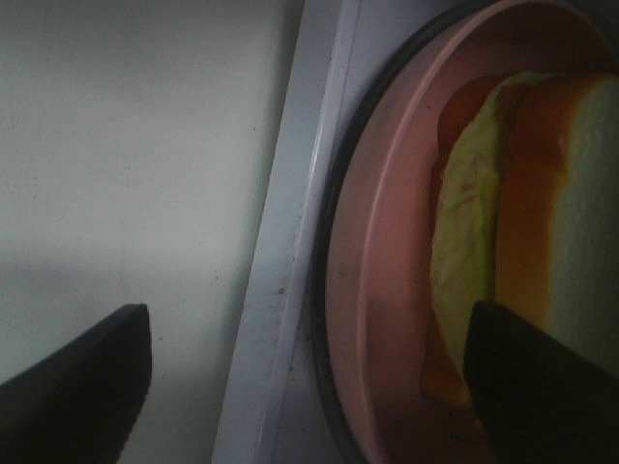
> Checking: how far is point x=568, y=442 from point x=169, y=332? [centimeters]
15.3
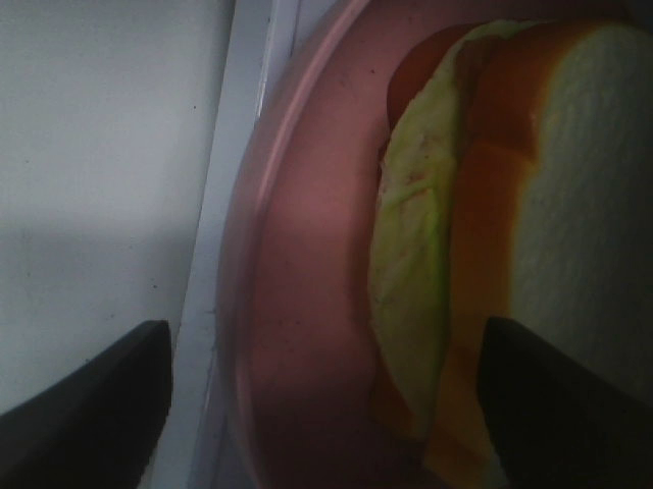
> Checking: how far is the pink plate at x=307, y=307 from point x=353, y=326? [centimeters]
2.1
